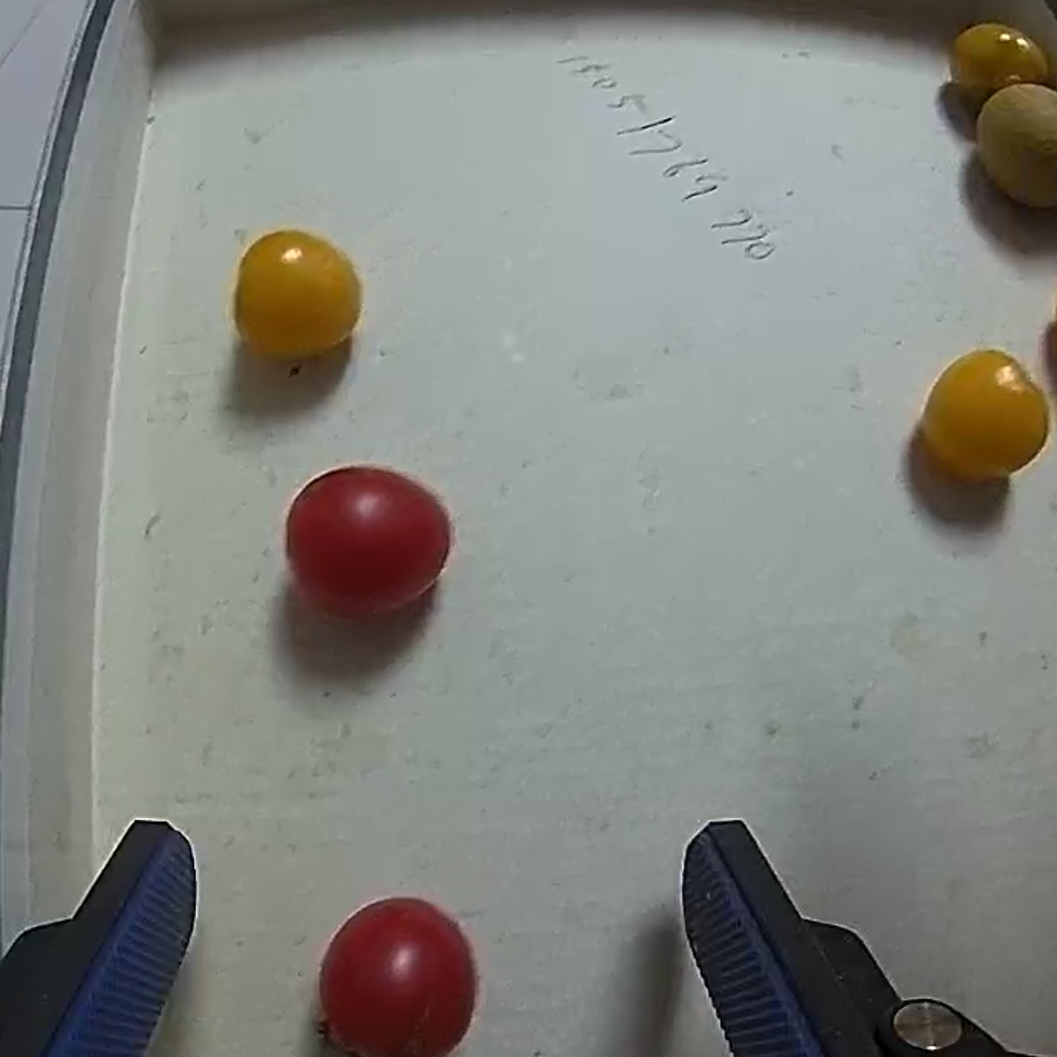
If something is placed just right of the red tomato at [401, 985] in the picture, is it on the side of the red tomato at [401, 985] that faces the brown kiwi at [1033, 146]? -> Yes
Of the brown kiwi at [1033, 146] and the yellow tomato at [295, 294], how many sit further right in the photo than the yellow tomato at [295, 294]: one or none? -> One
